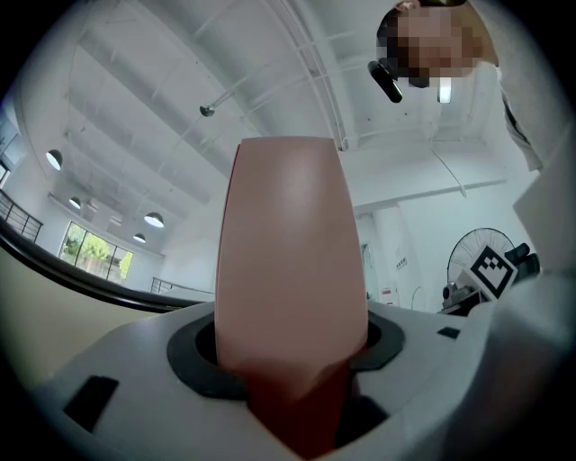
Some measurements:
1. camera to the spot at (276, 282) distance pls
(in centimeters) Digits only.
6.3
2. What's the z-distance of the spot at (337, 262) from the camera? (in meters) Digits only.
0.062
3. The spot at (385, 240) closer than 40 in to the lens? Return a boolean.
false
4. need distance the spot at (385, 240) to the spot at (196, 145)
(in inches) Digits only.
172.6
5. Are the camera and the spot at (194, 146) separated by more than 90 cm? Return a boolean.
true
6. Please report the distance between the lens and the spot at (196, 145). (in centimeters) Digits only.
227.3
